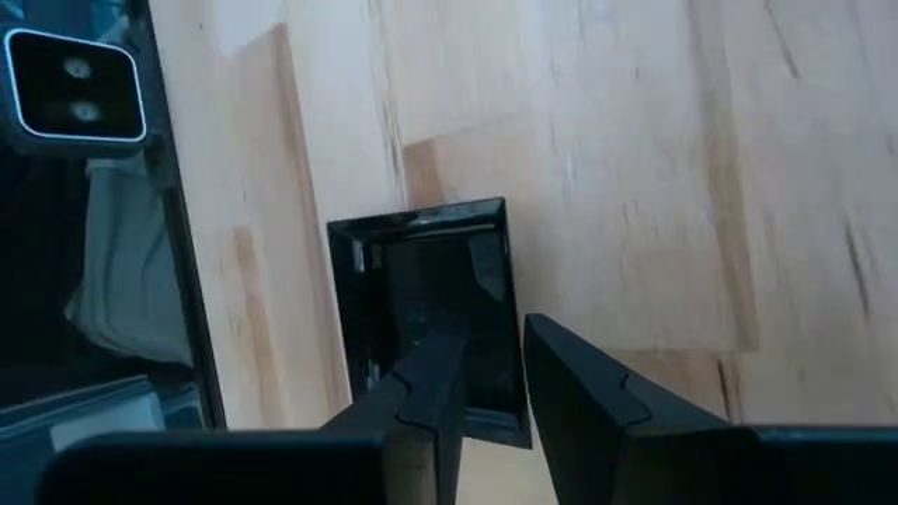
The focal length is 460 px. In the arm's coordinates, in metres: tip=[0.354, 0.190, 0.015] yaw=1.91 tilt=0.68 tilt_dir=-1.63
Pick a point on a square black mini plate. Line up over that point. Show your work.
Square black mini plate: at (418, 260)
Where the gripper would land: (517, 324)
Gap right in the picture ≈ -0.031 m
Gap up in the picture ≈ 0.014 m
Picture right, in the arm's axes = (cos(yaw), sin(yaw)) = (cos(1.91), sin(1.91)) = (-0.333, 0.943)
Picture up, in the arm's axes = (-sin(yaw), cos(yaw)) = (-0.943, -0.333)
Move = gap right · picture right + gap up · picture up = -0.031 · (-0.333, 0.943) + 0.014 · (-0.943, -0.333) = (-0.003, -0.034) m
Target = tip + move = (0.354, 0.190) + (-0.003, -0.034) = (0.351, 0.156) m
Length of the move = √((-0.003)² + (-0.034)²) = 0.034 m
Already lined up (within 0.02 m)? 0.034 ≥ 0.02, so no
